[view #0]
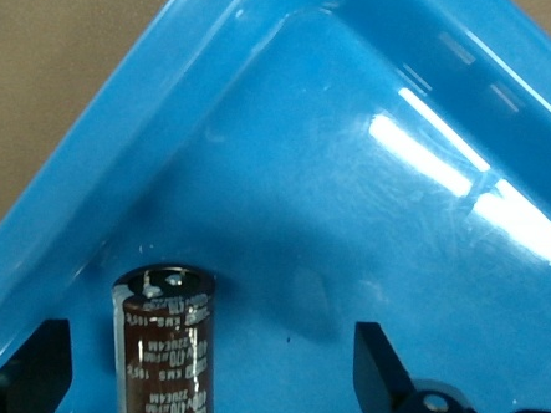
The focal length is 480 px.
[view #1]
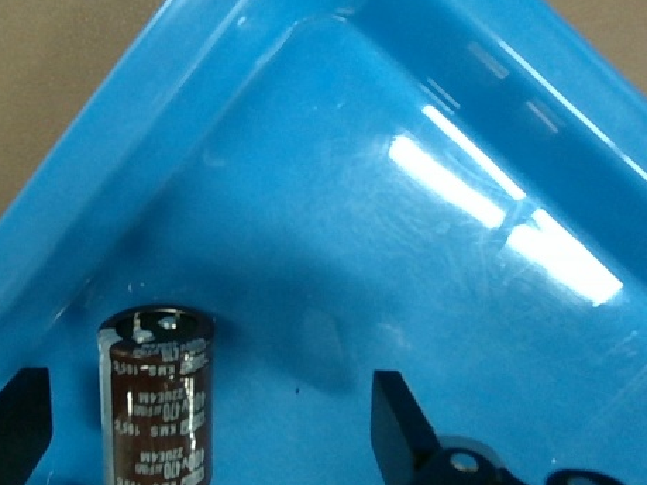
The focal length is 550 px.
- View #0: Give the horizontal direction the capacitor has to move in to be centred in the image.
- Right
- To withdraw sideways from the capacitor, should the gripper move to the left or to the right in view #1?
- Right
